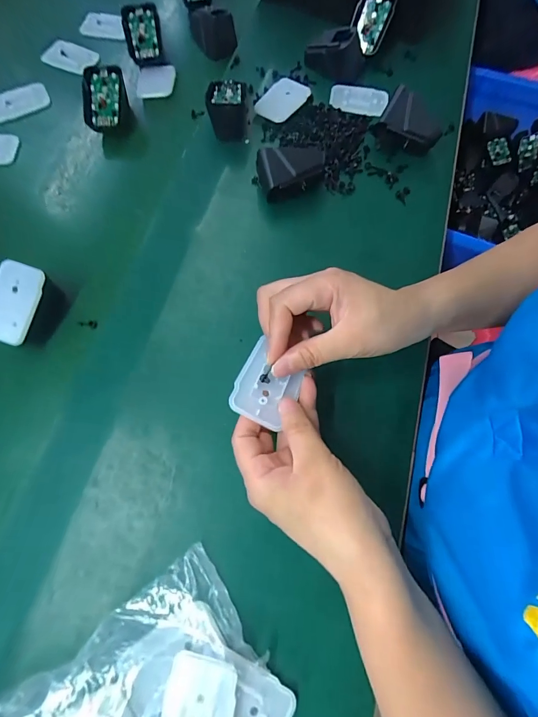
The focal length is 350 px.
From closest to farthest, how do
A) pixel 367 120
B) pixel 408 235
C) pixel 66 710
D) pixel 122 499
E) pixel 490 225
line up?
pixel 66 710 → pixel 122 499 → pixel 408 235 → pixel 367 120 → pixel 490 225

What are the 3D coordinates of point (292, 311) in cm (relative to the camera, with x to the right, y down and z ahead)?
(1.6, -3.2, 23.4)

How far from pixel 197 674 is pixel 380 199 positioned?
45.0 centimetres

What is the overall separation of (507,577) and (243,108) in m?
0.43

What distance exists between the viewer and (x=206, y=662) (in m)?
0.24

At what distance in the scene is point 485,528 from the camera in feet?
0.62

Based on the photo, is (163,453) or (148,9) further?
(148,9)

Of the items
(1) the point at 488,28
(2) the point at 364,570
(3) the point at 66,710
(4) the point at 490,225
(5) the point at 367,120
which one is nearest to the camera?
(2) the point at 364,570

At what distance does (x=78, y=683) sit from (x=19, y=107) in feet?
1.88

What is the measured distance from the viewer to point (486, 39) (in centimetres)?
79.1

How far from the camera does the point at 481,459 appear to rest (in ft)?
0.67

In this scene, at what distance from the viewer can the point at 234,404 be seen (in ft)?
0.78

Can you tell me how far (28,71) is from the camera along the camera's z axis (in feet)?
1.44

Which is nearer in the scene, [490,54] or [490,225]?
[490,225]

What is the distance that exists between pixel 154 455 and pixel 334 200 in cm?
31.7

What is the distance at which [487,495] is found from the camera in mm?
195

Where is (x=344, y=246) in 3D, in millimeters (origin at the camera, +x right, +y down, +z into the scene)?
(81, -119, 372)

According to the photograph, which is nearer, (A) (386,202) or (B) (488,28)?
(A) (386,202)

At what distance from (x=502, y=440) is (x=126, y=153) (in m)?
0.47

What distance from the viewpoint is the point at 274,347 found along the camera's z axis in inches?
9.48

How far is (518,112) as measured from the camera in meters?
0.64

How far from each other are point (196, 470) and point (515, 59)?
3.878ft

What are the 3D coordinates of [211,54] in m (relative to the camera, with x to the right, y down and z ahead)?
(-0.075, -0.398, 0.458)
